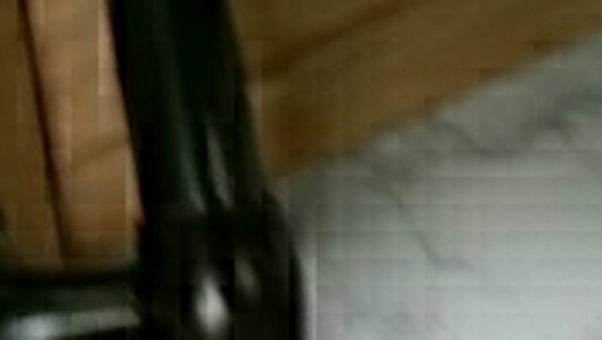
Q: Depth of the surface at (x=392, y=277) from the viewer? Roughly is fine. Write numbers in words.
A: twenty-five centimetres
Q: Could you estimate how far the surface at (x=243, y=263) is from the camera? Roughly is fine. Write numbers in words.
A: seventeen centimetres
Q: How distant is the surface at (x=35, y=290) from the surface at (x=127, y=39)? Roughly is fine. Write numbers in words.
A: four centimetres
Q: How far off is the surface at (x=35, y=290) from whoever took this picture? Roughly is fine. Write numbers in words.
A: seventeen centimetres
